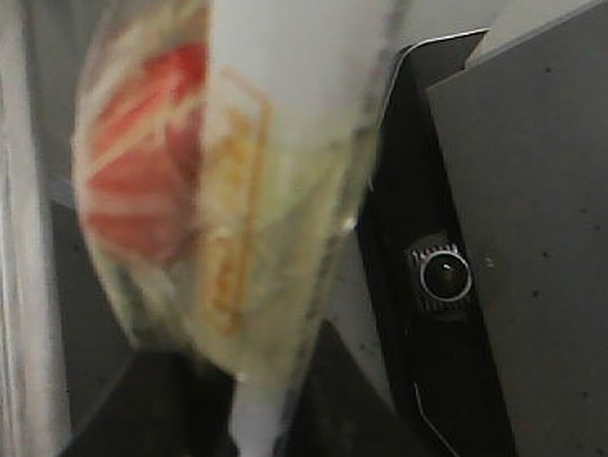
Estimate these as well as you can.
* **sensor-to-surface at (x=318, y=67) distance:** 6.2 cm
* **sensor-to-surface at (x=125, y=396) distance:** 9.0 cm
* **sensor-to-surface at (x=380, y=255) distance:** 92.4 cm
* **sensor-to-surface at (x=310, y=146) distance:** 6.7 cm
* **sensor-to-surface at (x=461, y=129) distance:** 81.8 cm
